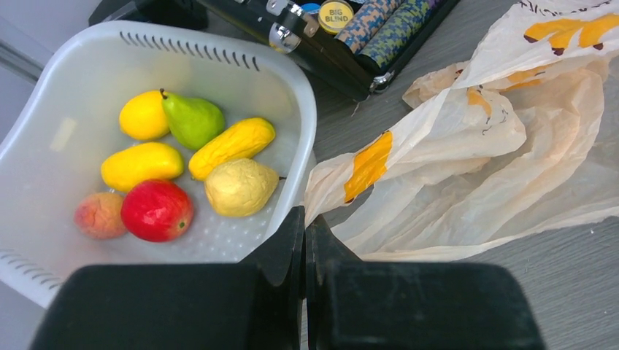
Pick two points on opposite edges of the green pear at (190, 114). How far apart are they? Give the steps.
Real span ≈ 6.4 cm
Edge pixels: (183, 145), (195, 97)
Span in the image = √((195 - 183)² + (145 - 97)²) = 49 px
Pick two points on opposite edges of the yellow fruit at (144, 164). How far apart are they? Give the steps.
Real span ≈ 11.2 cm
Edge pixels: (102, 177), (179, 154)
Span in the image = √((179 - 102)² + (177 - 154)²) = 80 px
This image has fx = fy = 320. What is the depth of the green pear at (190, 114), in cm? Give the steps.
Distance = focal length · real span / span in the image = 320 · 6.4 / 49 = 41.8 cm
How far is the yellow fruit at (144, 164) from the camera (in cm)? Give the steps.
Distance = focal length · real span / span in the image = 320 · 11.2 / 80 = 44.8 cm
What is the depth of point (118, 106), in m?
0.440
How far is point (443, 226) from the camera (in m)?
0.221
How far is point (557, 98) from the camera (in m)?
0.266
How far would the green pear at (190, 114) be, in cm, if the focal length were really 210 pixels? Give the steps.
Distance = focal length · real span / span in the image = 210 · 6.4 / 49 = 27.4 cm
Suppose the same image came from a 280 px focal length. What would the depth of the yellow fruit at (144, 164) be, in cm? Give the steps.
Distance = focal length · real span / span in the image = 280 · 11.2 / 80 = 39.2 cm
